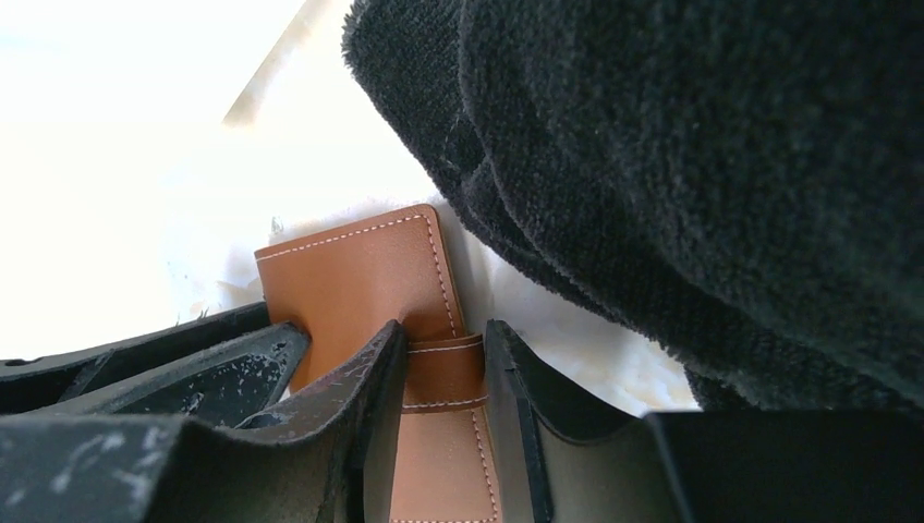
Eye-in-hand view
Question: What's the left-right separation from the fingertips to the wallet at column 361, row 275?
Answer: 1.1 inches to the left.

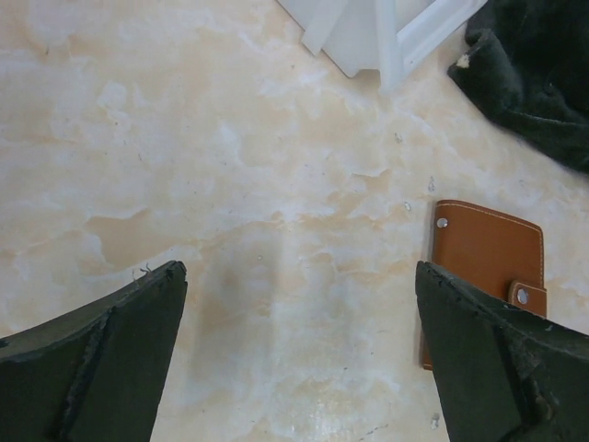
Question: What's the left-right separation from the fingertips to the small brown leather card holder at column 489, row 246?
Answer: 4.7 inches to the right.

